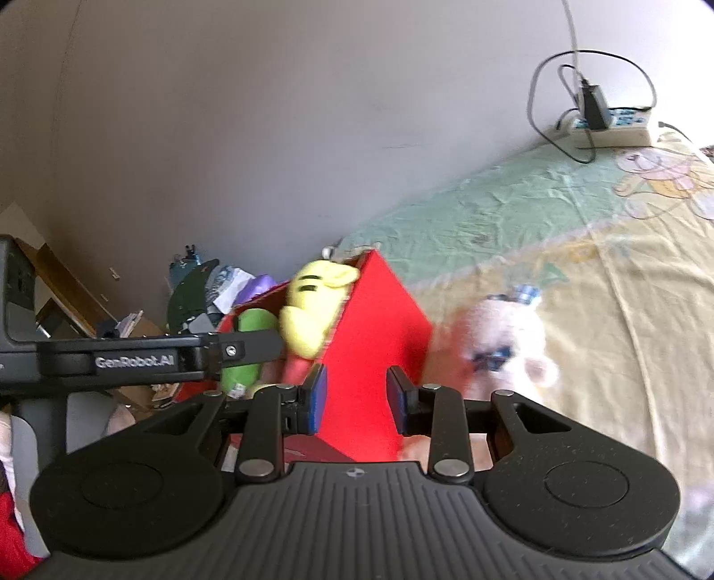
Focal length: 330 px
**Question:** Can you tell me which is farther away, point <378, 133> or point <600, 308>?
**Answer:** point <378, 133>

**Question:** how far away is point <181, 117> from the camera in this shot
Give it in metres.
**Answer:** 0.721 m

**Question:** Tell which is farther away: point <292, 166> or point <342, 59>.
**Answer:** point <292, 166>

**Question:** Which of point <93, 227> and point <164, 230> is at the front, depth-wise?
**Answer:** point <164, 230>

**Question:** Let me check the distance from point <93, 227> to point <164, 230>. Give it in metres.
**Answer:** 0.666 m

